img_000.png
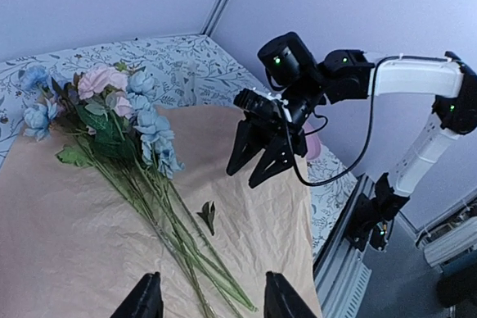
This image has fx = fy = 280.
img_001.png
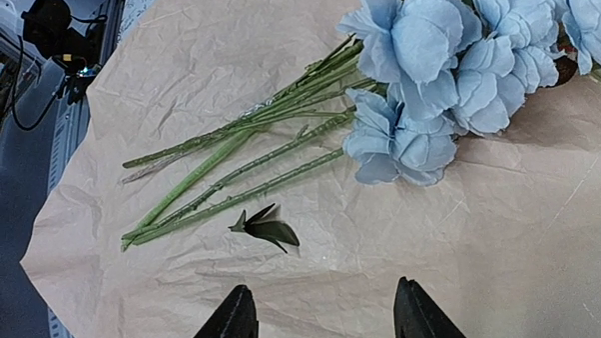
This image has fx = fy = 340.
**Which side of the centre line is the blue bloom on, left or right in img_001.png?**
right

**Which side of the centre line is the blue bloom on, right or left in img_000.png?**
left

